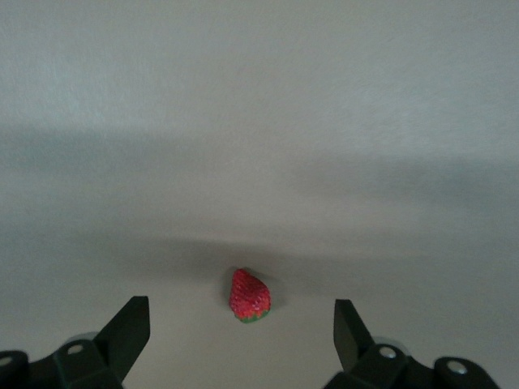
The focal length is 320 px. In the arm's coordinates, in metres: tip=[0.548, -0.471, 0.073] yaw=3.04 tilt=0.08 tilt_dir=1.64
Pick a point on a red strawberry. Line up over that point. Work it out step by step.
Red strawberry: at (249, 300)
Going straight down, the gripper lands at: (247, 263)
Gap right in the picture ≈ 0.002 m
Gap up in the picture ≈ -0.020 m
Picture right, in the arm's axes = (cos(yaw), sin(yaw)) = (cos(3.04), sin(3.04)) = (-0.995, 0.101)
Picture up, in the arm's axes = (-sin(yaw), cos(yaw)) = (-0.101, -0.995)
Move = gap right × picture right + gap up × picture up = 0.002 × (-0.995, 0.101) + (-0.020) × (-0.101, -0.995) = (0.000, 0.020) m
New position = tip + move = (0.548, -0.471) + (0.000, 0.020) = (0.548, -0.451) m
Distance to move = √(0.000² + 0.020²) = 0.02000 m
Already lined up (within 0.02 m)? 0.02000 ≥ 0.02, so no
